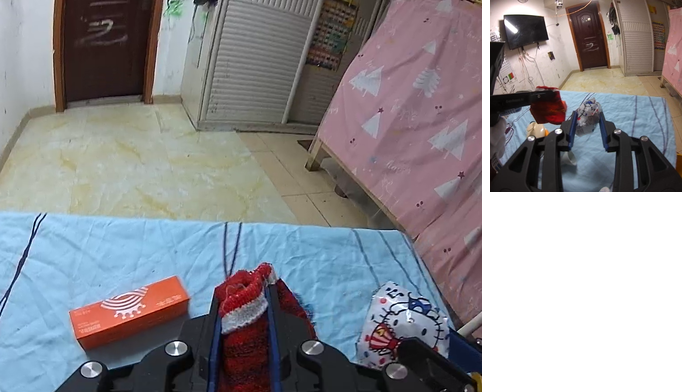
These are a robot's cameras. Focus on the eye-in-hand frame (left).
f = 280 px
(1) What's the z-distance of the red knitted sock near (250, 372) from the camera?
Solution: 0.3 feet.
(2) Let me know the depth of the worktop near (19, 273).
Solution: 0.6 feet.
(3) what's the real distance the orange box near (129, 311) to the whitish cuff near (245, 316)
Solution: 0.4 feet.
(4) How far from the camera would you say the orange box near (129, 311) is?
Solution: 0.6 feet.
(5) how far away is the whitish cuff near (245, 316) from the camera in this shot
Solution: 0.3 feet.
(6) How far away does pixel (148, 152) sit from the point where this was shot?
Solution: 5.6 feet.
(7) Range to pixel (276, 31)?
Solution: 5.6 feet.
